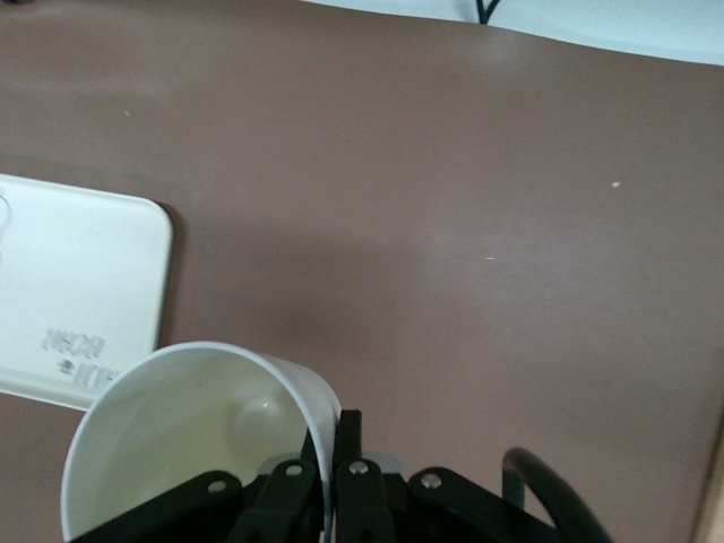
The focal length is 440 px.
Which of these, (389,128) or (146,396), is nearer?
(146,396)

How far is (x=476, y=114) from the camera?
0.395 m

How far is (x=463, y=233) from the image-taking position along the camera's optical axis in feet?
1.310

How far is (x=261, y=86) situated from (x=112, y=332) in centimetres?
28.5

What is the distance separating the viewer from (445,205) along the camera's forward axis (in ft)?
1.314

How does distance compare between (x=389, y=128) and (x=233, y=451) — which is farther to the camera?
(x=389, y=128)

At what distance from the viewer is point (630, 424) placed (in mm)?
387

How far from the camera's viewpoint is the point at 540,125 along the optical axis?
1.276ft

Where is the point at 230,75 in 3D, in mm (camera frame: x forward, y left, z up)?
(420, 130, 191)

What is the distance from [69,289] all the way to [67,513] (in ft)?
1.250

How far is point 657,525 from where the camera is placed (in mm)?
386

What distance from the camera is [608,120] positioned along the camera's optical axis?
15.05 inches

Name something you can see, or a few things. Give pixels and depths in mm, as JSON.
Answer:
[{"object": "tray", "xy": [75, 307], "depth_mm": 442}]

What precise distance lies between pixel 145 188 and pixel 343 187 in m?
0.199

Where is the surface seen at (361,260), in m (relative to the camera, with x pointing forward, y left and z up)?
(0.411, 0.003, 0.012)

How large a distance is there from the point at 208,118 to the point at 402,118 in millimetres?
187

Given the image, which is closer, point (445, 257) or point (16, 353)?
point (445, 257)

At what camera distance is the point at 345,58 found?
0.407 metres
